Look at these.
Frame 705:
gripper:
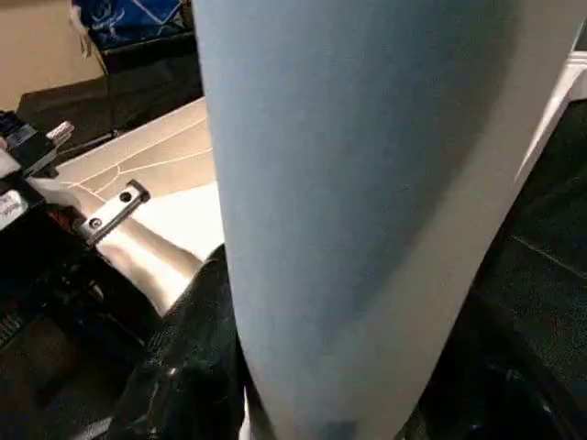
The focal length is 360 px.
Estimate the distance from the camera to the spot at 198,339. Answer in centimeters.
About 6.7 cm.
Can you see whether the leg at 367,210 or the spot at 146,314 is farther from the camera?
The spot at 146,314.
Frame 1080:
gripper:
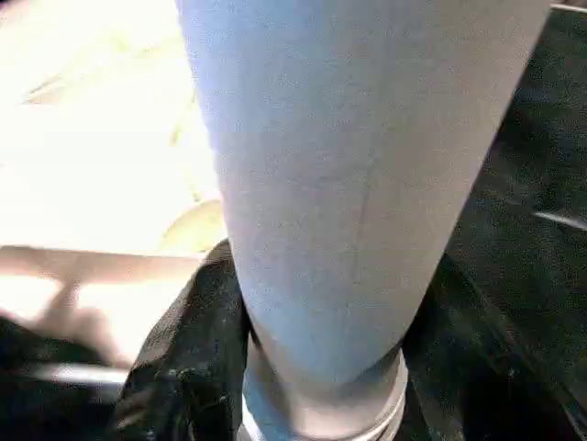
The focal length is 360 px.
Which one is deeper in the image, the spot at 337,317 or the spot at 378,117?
The spot at 337,317.
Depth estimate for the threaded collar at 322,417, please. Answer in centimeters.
About 9.5 cm.
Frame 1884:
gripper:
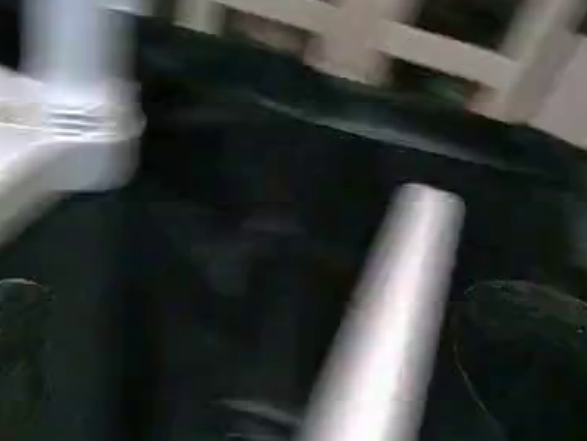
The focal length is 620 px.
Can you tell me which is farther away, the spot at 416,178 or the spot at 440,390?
The spot at 416,178.
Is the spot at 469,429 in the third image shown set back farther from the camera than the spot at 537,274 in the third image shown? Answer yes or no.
No.
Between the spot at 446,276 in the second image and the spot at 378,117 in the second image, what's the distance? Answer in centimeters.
About 5.1 cm.
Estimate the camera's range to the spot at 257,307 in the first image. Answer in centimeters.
About 6.2 cm.
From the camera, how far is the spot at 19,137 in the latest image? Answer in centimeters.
About 29.9 cm.
